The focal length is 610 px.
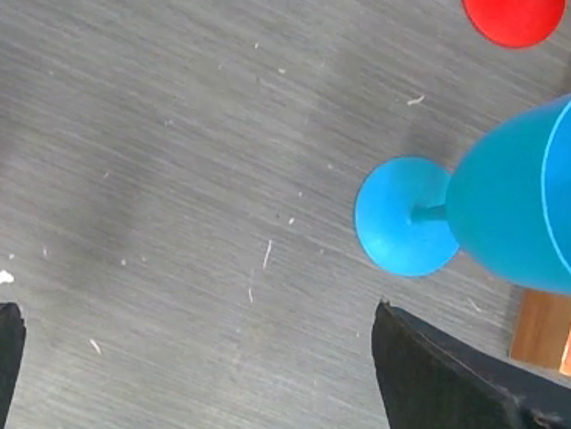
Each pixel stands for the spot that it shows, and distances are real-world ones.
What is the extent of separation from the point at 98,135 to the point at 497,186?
214 millimetres

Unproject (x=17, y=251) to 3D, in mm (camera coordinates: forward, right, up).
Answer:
(325, -150, -21)

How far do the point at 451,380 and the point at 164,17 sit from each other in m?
0.307

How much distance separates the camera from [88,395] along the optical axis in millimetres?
331

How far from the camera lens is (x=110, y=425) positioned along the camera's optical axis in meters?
0.333

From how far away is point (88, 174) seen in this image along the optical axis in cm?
34.0

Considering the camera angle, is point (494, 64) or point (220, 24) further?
point (494, 64)

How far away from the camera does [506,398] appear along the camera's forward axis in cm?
9.1

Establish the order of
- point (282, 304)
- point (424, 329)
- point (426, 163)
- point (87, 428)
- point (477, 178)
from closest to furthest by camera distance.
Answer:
point (424, 329), point (477, 178), point (87, 428), point (282, 304), point (426, 163)

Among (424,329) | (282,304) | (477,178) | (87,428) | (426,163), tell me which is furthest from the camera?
(426,163)

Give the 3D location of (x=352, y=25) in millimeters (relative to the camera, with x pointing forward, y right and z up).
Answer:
(392, 40, 117)

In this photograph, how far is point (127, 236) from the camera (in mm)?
344

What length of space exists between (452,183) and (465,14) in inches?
6.56

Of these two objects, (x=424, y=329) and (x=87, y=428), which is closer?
(x=424, y=329)

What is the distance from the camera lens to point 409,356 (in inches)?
5.01

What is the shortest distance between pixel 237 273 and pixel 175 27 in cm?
15.0

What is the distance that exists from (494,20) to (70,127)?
0.278 m

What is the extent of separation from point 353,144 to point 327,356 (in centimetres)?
13.1

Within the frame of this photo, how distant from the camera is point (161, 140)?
0.353 meters

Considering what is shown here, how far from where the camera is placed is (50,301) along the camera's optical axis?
0.329 meters

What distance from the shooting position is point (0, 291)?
1.054 ft

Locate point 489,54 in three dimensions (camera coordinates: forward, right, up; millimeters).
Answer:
(417, 130, 102)
